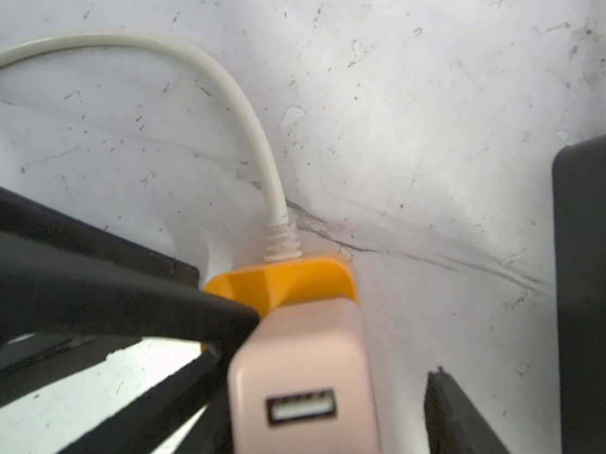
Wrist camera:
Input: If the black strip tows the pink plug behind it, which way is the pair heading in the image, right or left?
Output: right
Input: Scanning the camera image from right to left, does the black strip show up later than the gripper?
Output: no
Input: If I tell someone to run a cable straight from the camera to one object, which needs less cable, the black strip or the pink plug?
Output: the pink plug
